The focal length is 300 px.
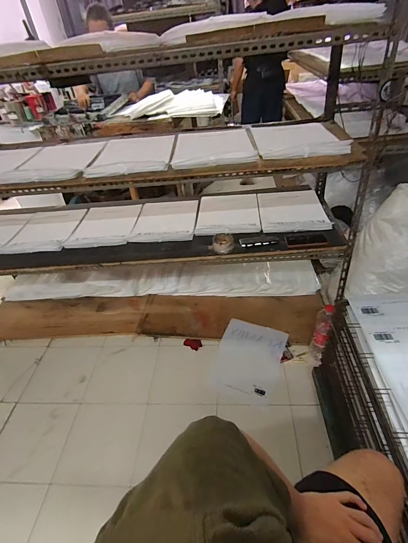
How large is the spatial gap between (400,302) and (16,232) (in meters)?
1.780

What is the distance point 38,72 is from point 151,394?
4.138 feet

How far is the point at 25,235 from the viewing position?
1566 millimetres

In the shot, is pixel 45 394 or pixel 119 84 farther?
pixel 119 84

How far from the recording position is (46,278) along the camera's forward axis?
1.832 metres

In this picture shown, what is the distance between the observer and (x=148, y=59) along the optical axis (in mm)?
871

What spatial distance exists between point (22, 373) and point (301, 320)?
1.440m

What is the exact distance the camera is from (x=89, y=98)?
2231 millimetres

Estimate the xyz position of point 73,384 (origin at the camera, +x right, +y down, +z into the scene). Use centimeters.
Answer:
(-62.0, 54.0, 141.5)

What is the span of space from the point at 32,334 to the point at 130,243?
85.3 centimetres

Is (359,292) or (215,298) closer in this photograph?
(359,292)

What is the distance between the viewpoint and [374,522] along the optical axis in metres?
0.493

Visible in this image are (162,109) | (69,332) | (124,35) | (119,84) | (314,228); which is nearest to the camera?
(124,35)

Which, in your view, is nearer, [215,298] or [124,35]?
[124,35]

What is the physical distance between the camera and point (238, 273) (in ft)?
5.498

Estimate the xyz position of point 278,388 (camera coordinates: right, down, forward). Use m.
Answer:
(0.324, 0.509, 1.295)

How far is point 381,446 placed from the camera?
28.92 inches

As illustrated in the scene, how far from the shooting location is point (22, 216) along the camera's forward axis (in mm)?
1778

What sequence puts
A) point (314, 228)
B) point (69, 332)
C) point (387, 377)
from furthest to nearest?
1. point (69, 332)
2. point (314, 228)
3. point (387, 377)

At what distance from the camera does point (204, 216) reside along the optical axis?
152.8cm

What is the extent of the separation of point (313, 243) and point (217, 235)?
0.419 metres

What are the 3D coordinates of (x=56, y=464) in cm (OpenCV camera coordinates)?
(-58.2, 76.3, 117.2)

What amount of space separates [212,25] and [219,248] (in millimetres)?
758
